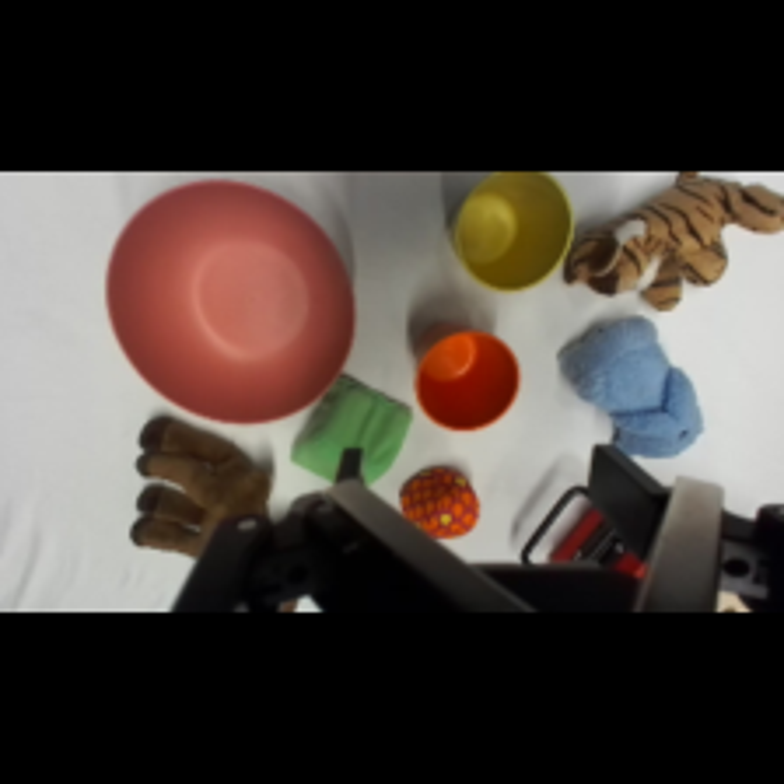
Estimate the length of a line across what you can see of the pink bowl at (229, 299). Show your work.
Physical size ~ 17.2 cm
Opposite edges: (110, 301), (351, 301)
Apparent size = 351 - 110 = 241 px
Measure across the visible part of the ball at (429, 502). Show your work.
Physical size ~ 7.5 cm
Opposite edges: (400, 502), (477, 502)
Apparent size = 477 - 400 = 77 px
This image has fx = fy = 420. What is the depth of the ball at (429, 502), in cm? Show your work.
Distance = focal length * physical size / apparent size = 420 * 7.5 / 77 = 40.9 cm
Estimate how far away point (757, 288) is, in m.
0.391
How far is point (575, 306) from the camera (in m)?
0.385
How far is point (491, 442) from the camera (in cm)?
42.9
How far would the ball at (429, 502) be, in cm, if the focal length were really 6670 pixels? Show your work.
Distance = focal length * physical size / apparent size = 6670 * 7.5 / 77 = 649.7 cm
